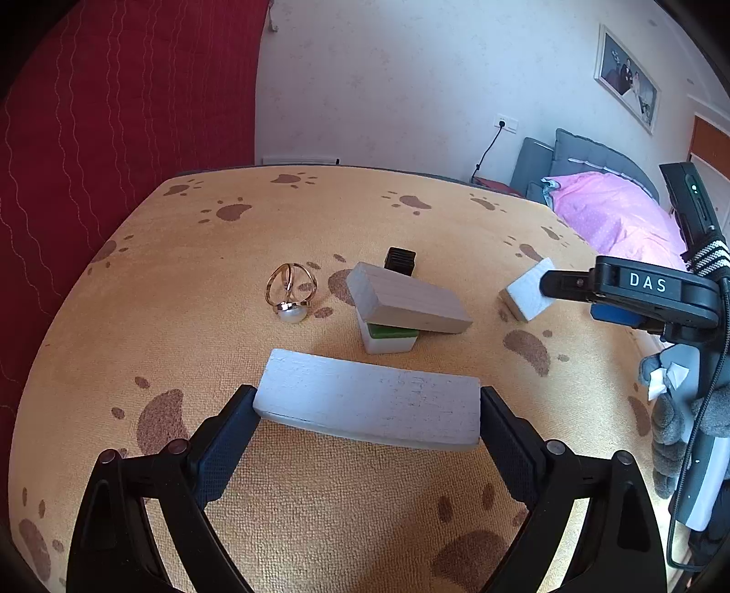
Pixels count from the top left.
closest to cam between the flat white block located at (370, 402) and the wooden block located at (406, 301)? The flat white block
From the viewpoint of this shot, is the surface at (161, 214) under 50cm away? Yes
How far off is the green-and-white tile located at (388, 338) from whoever took this picture? 15.5cm
What's the distance from my viewpoint to the surface at (362, 82)? 106.9cm
